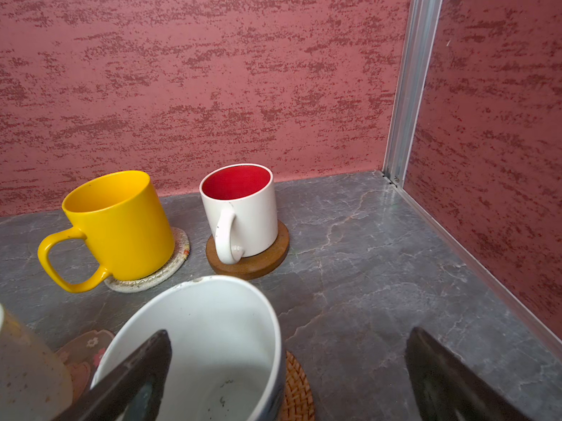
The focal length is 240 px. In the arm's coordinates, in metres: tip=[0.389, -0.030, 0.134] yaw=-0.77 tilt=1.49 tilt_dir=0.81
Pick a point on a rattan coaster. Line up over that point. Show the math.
Rattan coaster: pixel (299, 405)
Going straight down, the gripper lands at: (284, 362)
Offset right in the picture ≈ 0.003 m
Offset up in the picture ≈ 0.024 m (as if seen from straight overhead; perspective puts the point's pixel below the landing spot)
Picture right, in the arm's axes = (cos(yaw), sin(yaw)) = (cos(-0.77), sin(-0.77)) = (0.718, -0.696)
Picture up, in the arm's axes = (-sin(yaw), cos(yaw)) = (0.696, 0.718)
Move = offset right * picture right + offset up * picture up = 0.003 * (0.718, -0.696) + 0.024 * (0.696, 0.718) = (0.019, 0.015) m
Target = tip + move = (0.389, -0.030) + (0.019, 0.015) = (0.408, -0.015) m
Distance to move = sqrt(0.019^2 + 0.015^2) = 0.024 m
Lined up to begin with (within 0.02 m)? 0.024 >= 0.02, so no
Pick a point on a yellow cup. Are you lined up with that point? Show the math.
Yellow cup: pixel (114, 211)
Going straight down, the gripper lands at: (284, 362)
Offset right in the picture ≈ -0.160 m
Offset up in the picture ≈ 0.139 m
Picture right, in the arm's axes = (cos(yaw), sin(yaw)) = (cos(-0.77), sin(-0.77)) = (0.718, -0.696)
Picture up, in the arm's axes = (-sin(yaw), cos(yaw)) = (0.696, 0.718)
Move = offset right * picture right + offset up * picture up = -0.160 * (0.718, -0.696) + 0.139 * (0.696, 0.718) = (-0.018, 0.211) m
Target = tip + move = (0.389, -0.030) + (-0.018, 0.211) = (0.371, 0.181) m
Distance to move = sqrt((-0.018)^2 + 0.211^2) = 0.212 m
Lined up (within 0.02 m)? 0.212 >= 0.02, so no
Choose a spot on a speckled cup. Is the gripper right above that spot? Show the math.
Speckled cup: pixel (9, 386)
Going straight down, the gripper lands at: (284, 362)
Offset right in the picture ≈ -0.159 m
Offset up in the picture ≈ 0.013 m (as if seen from straight overhead; perspective puts the point's pixel below the landing spot)
Picture right, in the arm's axes = (cos(yaw), sin(yaw)) = (cos(-0.77), sin(-0.77)) = (0.718, -0.696)
Picture up, in the arm's axes = (-sin(yaw), cos(yaw)) = (0.696, 0.718)
Move = offset right * picture right + offset up * picture up = -0.159 * (0.718, -0.696) + 0.013 * (0.696, 0.718) = (-0.105, 0.120) m
Target = tip + move = (0.389, -0.030) + (-0.105, 0.120) = (0.284, 0.090) m
Distance to move = sqrt((-0.105)^2 + 0.120^2) = 0.159 m
Lined up (within 0.02 m)? 0.159 >= 0.02, so no
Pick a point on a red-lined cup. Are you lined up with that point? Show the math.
Red-lined cup: pixel (237, 189)
Going straight down, the gripper lands at: (284, 362)
Offset right in the picture ≈ -0.062 m
Offset up in the picture ≈ 0.228 m
Picture right, in the arm's axes = (cos(yaw), sin(yaw)) = (cos(-0.77), sin(-0.77)) = (0.718, -0.696)
Picture up, in the arm's axes = (-sin(yaw), cos(yaw)) = (0.696, 0.718)
Move = offset right * picture right + offset up * picture up = -0.062 * (0.718, -0.696) + 0.228 * (0.696, 0.718) = (0.114, 0.207) m
Target = tip + move = (0.389, -0.030) + (0.114, 0.207) = (0.503, 0.177) m
Distance to move = sqrt(0.114^2 + 0.207^2) = 0.236 m
Lined up (within 0.02 m)? 0.236 >= 0.02, so no
